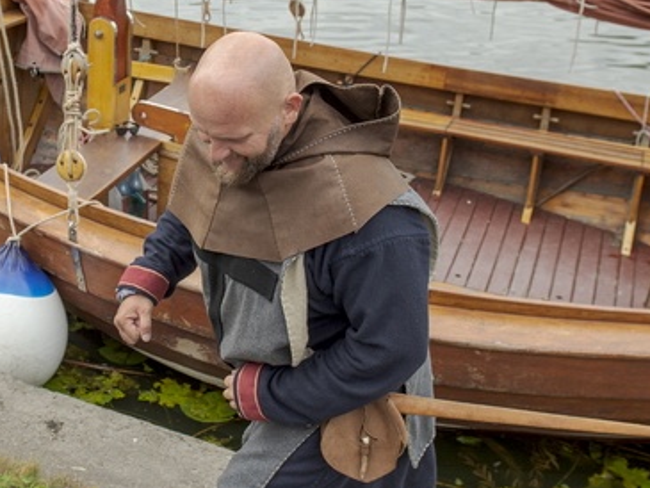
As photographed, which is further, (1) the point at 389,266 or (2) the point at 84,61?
(2) the point at 84,61

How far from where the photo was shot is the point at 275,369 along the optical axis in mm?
2508

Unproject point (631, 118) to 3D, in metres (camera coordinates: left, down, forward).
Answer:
(-1.70, -0.71, 6.67)

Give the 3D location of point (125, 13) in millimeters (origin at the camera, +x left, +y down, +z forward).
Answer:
(1099, -1275, 6195)

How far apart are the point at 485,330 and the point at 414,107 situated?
2643 mm

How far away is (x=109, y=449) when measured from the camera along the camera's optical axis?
4.06 metres

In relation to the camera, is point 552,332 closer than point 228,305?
No

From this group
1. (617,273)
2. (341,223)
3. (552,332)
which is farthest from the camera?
(617,273)

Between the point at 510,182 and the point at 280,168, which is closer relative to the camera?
the point at 280,168

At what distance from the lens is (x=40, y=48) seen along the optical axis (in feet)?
23.9

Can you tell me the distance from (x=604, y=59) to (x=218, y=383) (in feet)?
26.4

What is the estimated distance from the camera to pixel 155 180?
6.40 meters

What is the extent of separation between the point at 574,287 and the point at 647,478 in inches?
43.9

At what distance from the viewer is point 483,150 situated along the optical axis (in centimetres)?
683

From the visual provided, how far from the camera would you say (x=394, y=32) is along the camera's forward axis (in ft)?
41.7

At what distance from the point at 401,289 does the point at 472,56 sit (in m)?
10.1

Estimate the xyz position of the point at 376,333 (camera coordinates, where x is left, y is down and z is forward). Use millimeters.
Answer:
(-99, 179, 2335)

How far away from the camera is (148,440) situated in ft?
13.7

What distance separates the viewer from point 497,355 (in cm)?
472

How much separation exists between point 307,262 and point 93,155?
3.82 m

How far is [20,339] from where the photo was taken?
16.9 ft

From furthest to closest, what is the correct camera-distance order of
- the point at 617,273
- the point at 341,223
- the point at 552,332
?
1. the point at 617,273
2. the point at 552,332
3. the point at 341,223

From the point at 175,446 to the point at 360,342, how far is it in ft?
6.57
